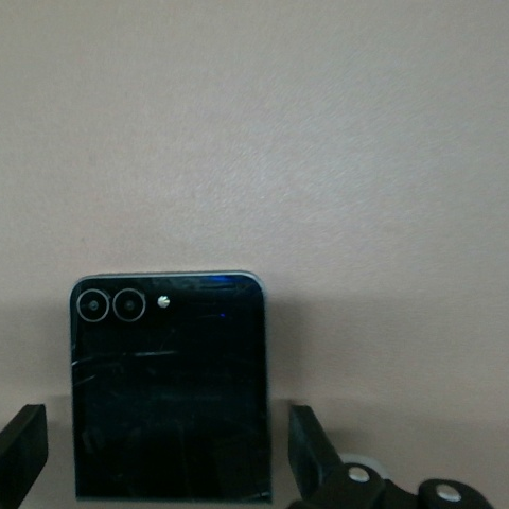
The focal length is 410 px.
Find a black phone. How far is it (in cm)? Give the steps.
Pixel: (168, 347)
Opposite edges: (72, 390), (266, 386)
Size in the image = sqrt((266 - 72)**2 + (390 - 386)**2) = 194 px
Real size ~ 6.7 cm
Distance from the camera = focal length * real size / size in the image = 410 * 6.7 / 194 = 14.2 cm
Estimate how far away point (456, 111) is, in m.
0.15
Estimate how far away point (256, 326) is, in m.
0.14
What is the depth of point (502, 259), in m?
0.15
